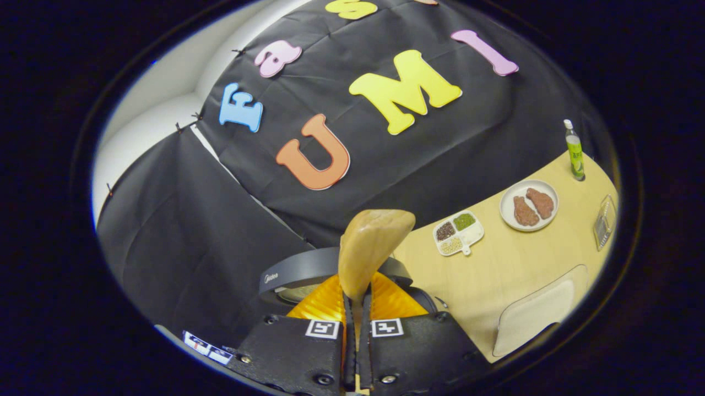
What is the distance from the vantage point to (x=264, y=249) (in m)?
0.796

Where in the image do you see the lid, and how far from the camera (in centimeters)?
(297, 275), 16.5 centimeters

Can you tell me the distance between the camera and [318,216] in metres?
0.789

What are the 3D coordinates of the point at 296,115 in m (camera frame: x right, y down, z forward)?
(-0.228, -0.391, 0.600)

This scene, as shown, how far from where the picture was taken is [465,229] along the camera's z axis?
495mm

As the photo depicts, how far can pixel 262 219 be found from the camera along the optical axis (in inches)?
29.30

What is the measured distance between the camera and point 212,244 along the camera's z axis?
2.195 ft

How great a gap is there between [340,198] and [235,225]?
1.840 ft

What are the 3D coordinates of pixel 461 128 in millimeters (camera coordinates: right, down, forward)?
(408, -312, 519)

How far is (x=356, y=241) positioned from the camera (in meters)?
0.088

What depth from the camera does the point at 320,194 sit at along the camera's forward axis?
2.477 feet

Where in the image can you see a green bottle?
[574, 152]

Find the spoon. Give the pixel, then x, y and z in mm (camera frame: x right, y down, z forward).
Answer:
[370,247], at (9, 27, 89)

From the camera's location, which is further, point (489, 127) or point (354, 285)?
point (489, 127)

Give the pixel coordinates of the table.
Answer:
[513,264]

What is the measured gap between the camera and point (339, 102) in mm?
578

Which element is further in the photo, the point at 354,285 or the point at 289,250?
the point at 289,250

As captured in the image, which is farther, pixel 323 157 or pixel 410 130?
pixel 323 157

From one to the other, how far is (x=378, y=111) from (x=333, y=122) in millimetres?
180

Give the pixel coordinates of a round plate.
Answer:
(529, 205)

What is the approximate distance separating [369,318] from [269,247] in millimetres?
862

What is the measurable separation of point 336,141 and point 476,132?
0.558 m
